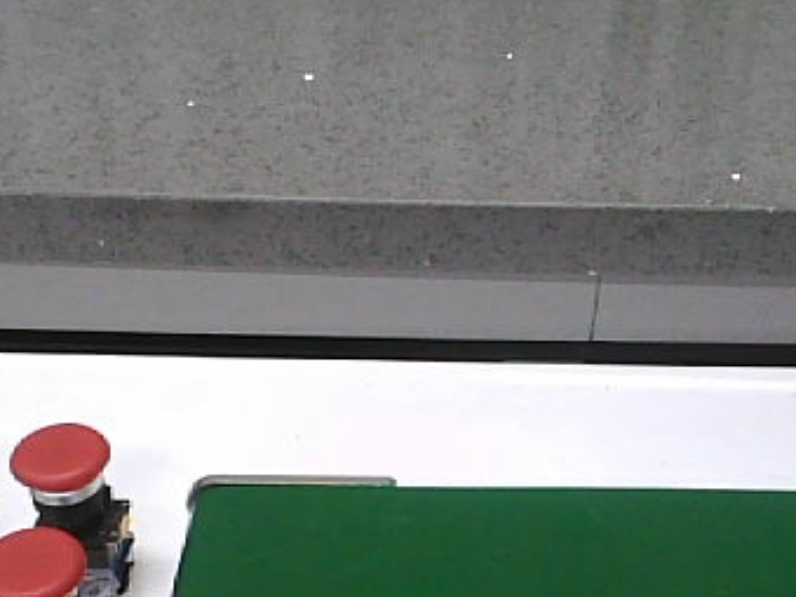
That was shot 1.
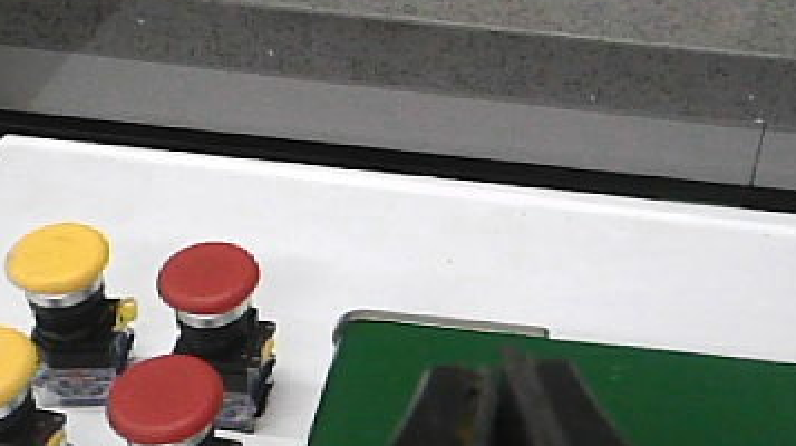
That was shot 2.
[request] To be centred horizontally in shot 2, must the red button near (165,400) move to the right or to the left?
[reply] Right.
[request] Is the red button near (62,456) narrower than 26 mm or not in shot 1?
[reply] No.
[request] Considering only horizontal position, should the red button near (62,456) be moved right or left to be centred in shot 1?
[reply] Right.
